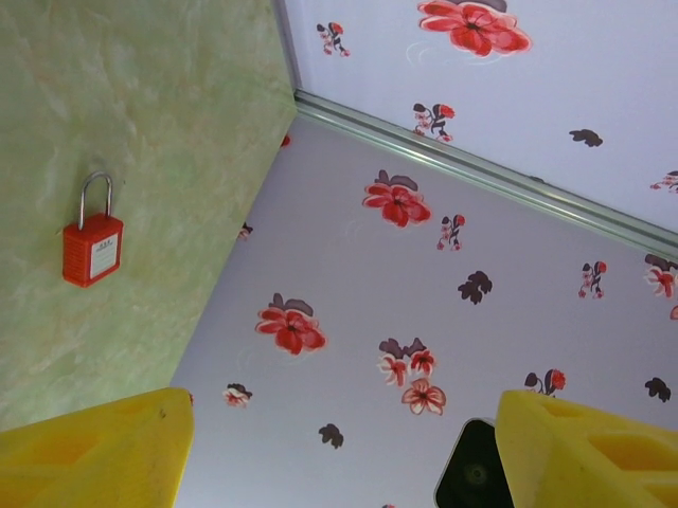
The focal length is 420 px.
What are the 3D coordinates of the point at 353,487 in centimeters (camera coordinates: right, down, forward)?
(2.2, 36.9, 65.3)

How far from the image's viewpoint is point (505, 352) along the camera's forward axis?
0.68 metres

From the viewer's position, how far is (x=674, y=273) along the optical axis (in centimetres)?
68.5

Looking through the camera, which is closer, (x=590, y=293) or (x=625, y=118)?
(x=625, y=118)

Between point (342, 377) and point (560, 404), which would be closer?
point (560, 404)

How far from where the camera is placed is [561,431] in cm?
7.0

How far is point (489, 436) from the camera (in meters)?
0.17

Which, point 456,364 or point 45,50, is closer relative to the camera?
point 45,50

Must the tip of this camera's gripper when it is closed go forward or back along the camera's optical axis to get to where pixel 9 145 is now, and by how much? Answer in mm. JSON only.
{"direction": "forward", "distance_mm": 135}

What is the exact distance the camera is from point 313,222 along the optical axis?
2.338ft

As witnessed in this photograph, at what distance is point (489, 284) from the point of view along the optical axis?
2.274 feet

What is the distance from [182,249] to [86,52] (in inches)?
10.52

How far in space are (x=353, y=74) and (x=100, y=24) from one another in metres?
0.41

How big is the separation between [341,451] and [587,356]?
42.8 cm

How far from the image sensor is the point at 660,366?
0.67m

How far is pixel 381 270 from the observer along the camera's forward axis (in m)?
0.70

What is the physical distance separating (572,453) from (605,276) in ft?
2.44

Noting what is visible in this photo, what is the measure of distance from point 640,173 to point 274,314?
1.870 feet

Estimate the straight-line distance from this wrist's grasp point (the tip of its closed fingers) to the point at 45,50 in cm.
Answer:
25.5

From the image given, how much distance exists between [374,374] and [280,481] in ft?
0.73

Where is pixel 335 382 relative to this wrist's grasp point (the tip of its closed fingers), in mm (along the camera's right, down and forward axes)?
(-7, 180, 580)

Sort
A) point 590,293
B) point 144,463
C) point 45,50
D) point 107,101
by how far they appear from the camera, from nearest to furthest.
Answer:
point 144,463
point 45,50
point 107,101
point 590,293

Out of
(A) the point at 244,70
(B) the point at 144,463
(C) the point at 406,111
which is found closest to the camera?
(B) the point at 144,463

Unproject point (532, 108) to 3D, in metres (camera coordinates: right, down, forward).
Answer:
(0.244, -0.183, 0.521)

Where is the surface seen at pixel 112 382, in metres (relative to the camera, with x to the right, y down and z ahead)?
(-0.250, 0.142, 0.456)

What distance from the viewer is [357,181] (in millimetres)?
722

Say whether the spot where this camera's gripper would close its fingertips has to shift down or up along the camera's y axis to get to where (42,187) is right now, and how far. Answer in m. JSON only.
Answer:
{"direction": "up", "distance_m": 0.072}
